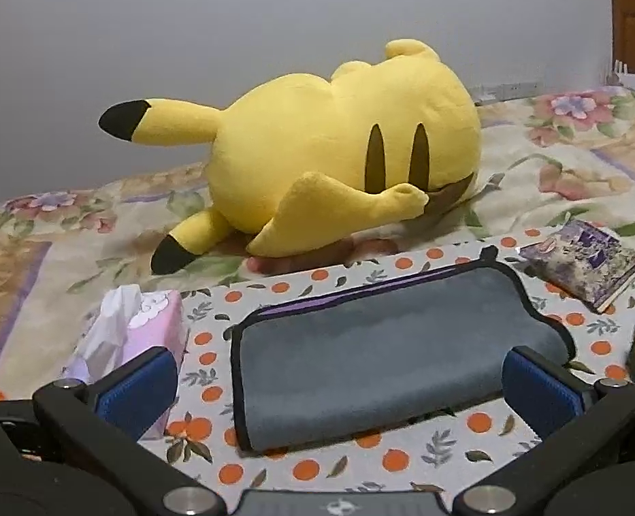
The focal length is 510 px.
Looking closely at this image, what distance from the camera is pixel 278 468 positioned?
385 mm

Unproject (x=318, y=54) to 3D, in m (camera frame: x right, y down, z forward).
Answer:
(-0.002, -0.690, 1.623)

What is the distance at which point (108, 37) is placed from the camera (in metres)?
1.500

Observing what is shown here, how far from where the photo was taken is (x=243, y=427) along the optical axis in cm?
39.4

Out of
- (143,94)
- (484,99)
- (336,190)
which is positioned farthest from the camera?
(484,99)

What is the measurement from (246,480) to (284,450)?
0.136 feet

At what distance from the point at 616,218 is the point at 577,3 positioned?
4.663 ft

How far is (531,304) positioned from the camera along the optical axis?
0.492m

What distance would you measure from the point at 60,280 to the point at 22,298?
0.072 metres

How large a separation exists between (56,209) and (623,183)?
1032 millimetres

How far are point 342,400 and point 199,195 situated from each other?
0.590 m

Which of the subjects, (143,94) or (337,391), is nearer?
(337,391)

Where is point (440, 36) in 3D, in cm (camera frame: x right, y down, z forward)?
(42.8, -77.7, 162.3)

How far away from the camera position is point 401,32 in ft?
5.273

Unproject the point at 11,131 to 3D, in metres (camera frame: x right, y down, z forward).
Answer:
(-1.160, -0.458, 1.617)

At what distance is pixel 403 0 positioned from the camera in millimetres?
1546

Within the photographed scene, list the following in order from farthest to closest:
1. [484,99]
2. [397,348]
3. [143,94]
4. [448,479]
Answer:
[484,99], [143,94], [397,348], [448,479]

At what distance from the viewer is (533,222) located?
2.203ft

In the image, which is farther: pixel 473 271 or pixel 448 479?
pixel 473 271

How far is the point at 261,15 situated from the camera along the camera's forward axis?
1534mm

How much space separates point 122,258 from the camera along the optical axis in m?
0.762

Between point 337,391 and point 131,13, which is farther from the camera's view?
point 131,13

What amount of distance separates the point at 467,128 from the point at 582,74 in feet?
4.821
